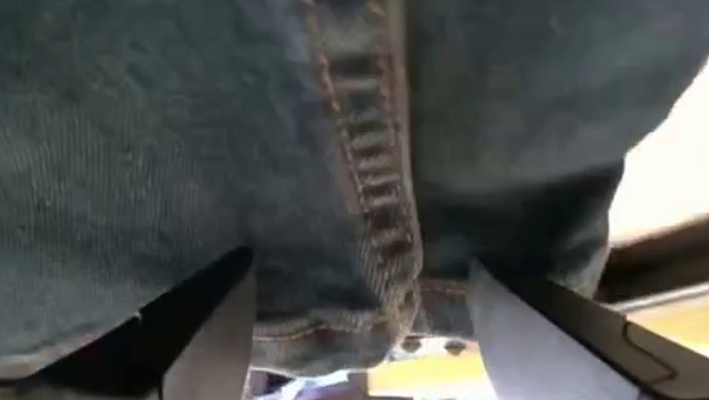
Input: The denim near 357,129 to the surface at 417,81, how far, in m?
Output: 0.011 metres
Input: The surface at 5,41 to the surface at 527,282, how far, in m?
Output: 0.085 metres
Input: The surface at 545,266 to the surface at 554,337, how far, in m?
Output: 0.031 metres
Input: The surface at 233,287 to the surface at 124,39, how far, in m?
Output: 0.041 metres
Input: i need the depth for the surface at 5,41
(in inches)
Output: 2.6 inches
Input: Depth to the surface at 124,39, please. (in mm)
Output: 68 millimetres
